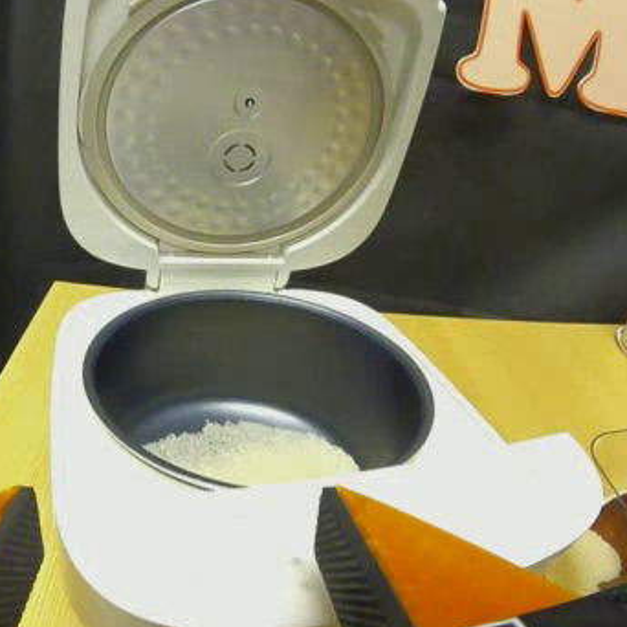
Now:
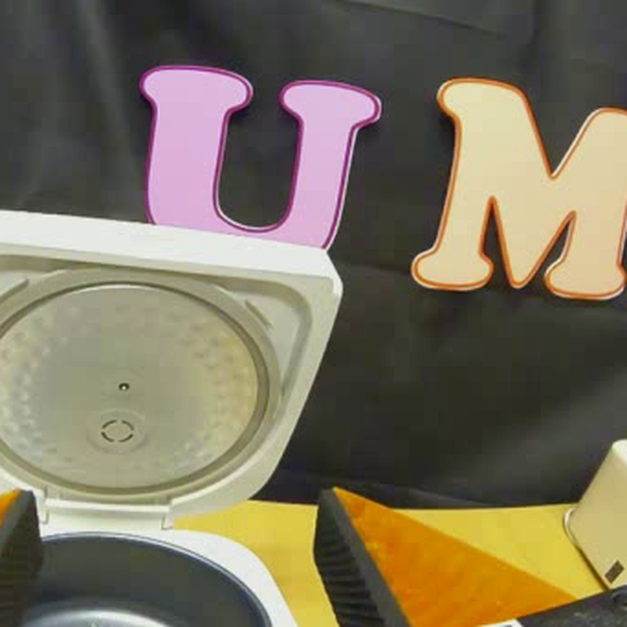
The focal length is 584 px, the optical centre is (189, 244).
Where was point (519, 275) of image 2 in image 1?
[555, 85]
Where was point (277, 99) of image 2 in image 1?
out of view
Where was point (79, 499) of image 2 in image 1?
[193, 252]
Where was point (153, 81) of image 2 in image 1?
out of view
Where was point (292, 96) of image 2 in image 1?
out of view
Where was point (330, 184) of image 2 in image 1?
out of view
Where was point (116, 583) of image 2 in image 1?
[232, 352]
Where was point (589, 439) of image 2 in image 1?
out of view
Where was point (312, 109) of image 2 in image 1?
out of view
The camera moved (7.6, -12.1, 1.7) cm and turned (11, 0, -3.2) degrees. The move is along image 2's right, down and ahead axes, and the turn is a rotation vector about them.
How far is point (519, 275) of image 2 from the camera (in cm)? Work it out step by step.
Match in image 1: (555, 85)
Lens distortion: too large to triangulate
Depth ≈ 66.3 cm
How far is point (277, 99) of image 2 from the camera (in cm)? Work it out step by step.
Match in image 1: out of view, so can't triangulate
Depth ≈ 68.5 cm
